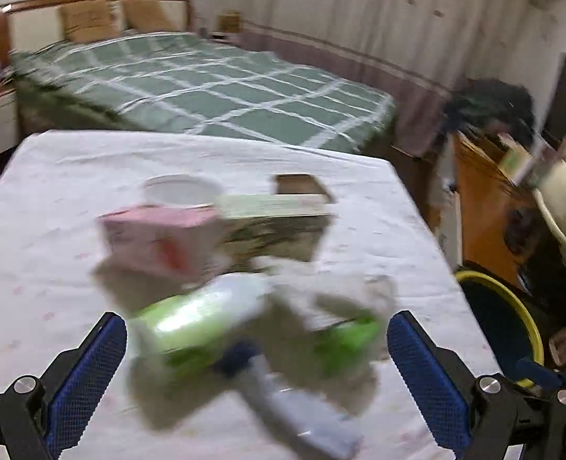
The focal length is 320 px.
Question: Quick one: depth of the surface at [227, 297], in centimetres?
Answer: Roughly 23.5 cm

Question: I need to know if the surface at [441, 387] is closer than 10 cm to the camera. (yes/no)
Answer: Yes

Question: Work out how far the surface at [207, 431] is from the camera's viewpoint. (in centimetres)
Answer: Roughly 19.6 cm

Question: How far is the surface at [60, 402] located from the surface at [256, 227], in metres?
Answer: Roughly 0.243 m

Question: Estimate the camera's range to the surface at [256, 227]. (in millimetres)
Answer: Roughly 295 mm

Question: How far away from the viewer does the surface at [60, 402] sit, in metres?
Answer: Roughly 0.058 m

